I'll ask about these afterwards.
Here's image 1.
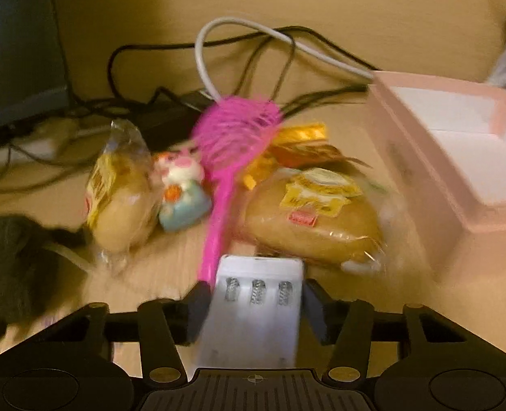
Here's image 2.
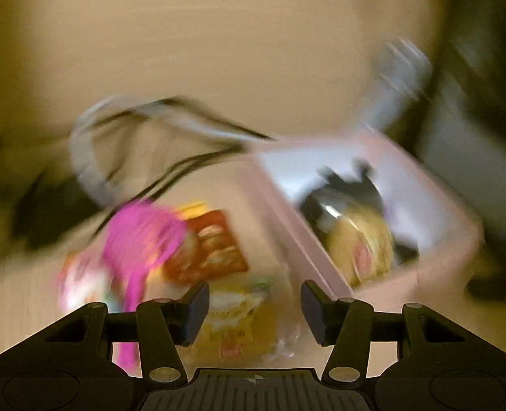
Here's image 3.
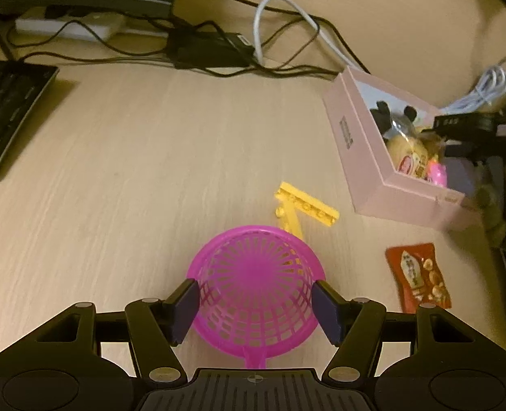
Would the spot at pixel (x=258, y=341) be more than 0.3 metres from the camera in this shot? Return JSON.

{"estimate": false}

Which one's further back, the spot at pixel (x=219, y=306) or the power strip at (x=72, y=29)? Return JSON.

{"estimate": "power strip at (x=72, y=29)"}

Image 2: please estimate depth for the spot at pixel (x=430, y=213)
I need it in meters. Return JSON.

{"estimate_m": 0.308}

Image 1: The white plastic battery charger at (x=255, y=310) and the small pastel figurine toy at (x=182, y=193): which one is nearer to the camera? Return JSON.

{"estimate": "white plastic battery charger"}

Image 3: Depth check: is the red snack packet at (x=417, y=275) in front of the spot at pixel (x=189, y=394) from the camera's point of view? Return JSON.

{"estimate": false}

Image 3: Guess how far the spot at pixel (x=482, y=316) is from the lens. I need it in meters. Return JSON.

{"estimate_m": 0.299}

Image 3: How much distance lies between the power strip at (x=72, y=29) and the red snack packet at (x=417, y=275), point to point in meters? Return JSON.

{"estimate_m": 0.533}

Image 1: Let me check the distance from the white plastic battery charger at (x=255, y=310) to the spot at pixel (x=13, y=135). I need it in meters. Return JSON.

{"estimate_m": 0.393}

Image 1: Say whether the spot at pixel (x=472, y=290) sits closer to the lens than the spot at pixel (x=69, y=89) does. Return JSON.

{"estimate": true}

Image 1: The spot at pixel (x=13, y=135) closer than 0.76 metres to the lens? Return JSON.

{"estimate": true}

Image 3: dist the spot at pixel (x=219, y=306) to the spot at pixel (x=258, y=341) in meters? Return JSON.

{"estimate_m": 0.025}

